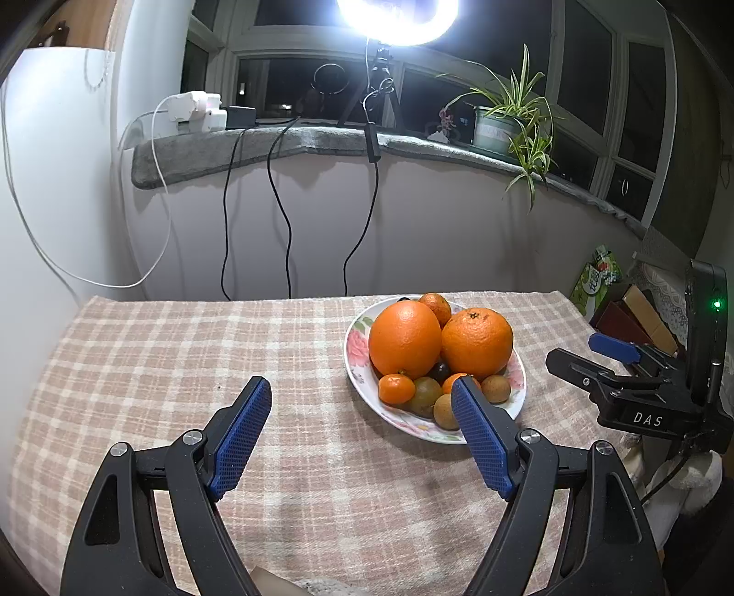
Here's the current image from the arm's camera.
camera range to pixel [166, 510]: 0.123 m
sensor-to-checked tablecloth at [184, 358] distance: 0.239 m
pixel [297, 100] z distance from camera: 0.975 m
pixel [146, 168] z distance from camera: 0.321 m
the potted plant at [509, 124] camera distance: 0.442 m
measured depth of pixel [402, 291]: 0.604 m
